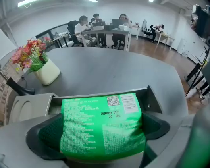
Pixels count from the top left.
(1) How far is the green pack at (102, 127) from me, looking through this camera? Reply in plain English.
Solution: From where the picture was taken, the green pack at (102, 127) is about 3.4 inches away.
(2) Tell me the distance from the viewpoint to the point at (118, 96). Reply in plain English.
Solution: The z-distance from the camera to the point at (118, 96) is 4.2 inches.
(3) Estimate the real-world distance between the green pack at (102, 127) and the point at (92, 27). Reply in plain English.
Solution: The green pack at (102, 127) and the point at (92, 27) sit about 61.7 inches from each other.
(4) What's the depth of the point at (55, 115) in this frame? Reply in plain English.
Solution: Seen from the camera, the point at (55, 115) lies at a depth of 3.2 inches.
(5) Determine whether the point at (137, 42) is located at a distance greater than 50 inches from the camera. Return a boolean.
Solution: True
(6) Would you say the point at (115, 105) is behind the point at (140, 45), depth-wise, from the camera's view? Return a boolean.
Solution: False
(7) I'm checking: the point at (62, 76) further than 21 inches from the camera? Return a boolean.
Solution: False
